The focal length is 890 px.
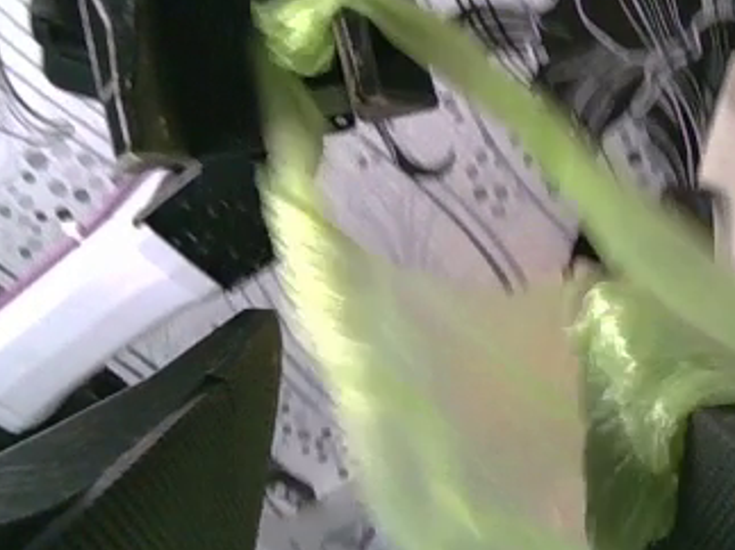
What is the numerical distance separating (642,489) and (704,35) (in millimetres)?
775

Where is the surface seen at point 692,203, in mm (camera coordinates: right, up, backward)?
(289, 64, -764)

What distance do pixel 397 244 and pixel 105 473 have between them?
2.667 ft

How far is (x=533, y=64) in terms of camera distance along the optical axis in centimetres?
79.8

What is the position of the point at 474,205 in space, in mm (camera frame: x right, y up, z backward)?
(107, 70, -874)

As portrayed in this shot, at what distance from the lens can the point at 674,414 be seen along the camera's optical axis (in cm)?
9.8

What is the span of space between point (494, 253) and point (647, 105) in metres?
0.212

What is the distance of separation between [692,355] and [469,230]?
2.559 ft

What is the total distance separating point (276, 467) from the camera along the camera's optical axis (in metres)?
1.035

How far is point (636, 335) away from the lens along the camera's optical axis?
122 millimetres

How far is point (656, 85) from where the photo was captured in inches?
32.02

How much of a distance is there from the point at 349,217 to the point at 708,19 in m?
0.388

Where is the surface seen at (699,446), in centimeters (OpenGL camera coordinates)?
(3.4, -1.8, -8.9)

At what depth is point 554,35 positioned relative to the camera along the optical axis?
783 mm

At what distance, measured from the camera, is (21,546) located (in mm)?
62

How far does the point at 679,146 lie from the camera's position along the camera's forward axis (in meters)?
0.848

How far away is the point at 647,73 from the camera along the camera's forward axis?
0.807m
